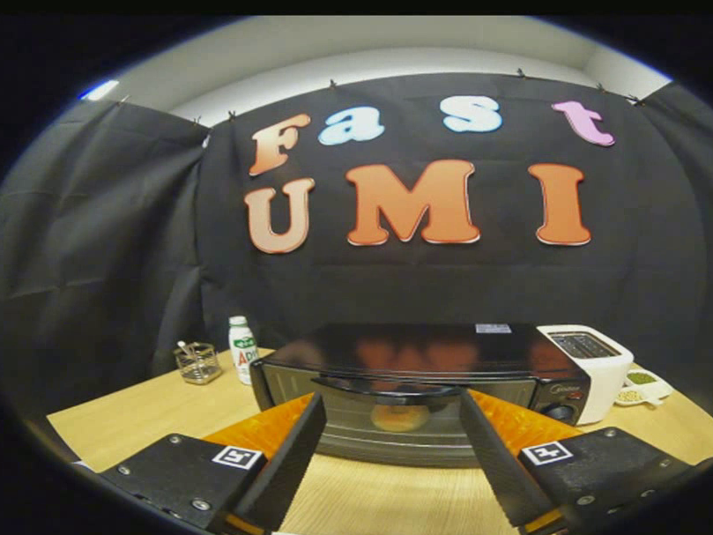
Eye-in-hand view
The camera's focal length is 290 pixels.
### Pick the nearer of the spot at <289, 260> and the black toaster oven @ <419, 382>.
The black toaster oven @ <419, 382> is the nearer one.

